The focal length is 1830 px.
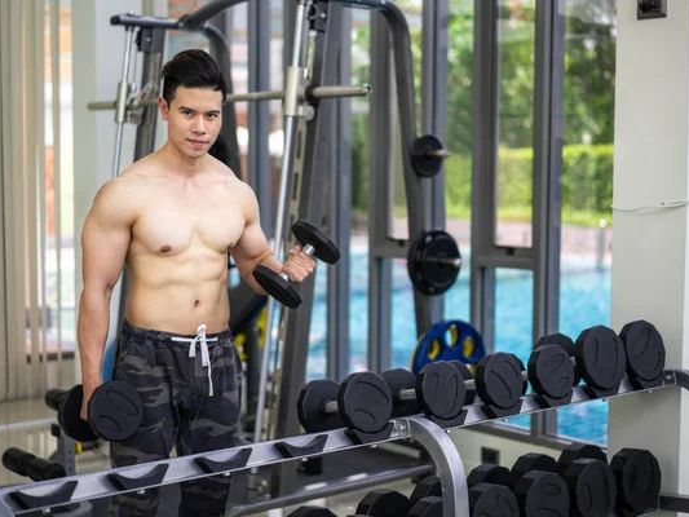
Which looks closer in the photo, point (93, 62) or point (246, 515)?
point (246, 515)

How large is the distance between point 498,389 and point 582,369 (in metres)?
0.42

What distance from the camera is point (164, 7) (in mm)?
8462

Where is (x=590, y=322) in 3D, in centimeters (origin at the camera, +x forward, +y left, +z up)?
(644, -86, -22)

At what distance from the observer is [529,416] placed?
22.1ft

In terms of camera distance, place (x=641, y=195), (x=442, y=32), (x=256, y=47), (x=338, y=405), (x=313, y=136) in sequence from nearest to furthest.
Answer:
(x=338, y=405)
(x=641, y=195)
(x=313, y=136)
(x=442, y=32)
(x=256, y=47)

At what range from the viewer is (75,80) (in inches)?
321

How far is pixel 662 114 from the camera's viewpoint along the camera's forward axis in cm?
482

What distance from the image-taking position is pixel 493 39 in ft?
22.3

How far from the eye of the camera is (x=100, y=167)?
26.2 ft

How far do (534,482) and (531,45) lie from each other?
2.64 m

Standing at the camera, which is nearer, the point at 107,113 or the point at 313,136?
the point at 313,136

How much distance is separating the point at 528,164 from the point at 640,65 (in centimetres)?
181

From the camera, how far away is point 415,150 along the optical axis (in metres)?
6.35

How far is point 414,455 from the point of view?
23.8ft

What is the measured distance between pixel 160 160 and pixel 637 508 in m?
1.68

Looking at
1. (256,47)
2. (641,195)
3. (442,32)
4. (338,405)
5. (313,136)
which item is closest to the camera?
(338,405)

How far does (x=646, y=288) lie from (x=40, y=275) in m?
4.45

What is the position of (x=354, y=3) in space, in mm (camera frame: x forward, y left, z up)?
(5995, -34, 834)

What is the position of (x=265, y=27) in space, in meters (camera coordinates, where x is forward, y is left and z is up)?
(8.57, 0.37, 1.08)

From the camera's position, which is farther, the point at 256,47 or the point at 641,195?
the point at 256,47

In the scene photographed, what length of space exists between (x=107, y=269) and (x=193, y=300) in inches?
9.2

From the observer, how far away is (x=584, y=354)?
14.7 ft
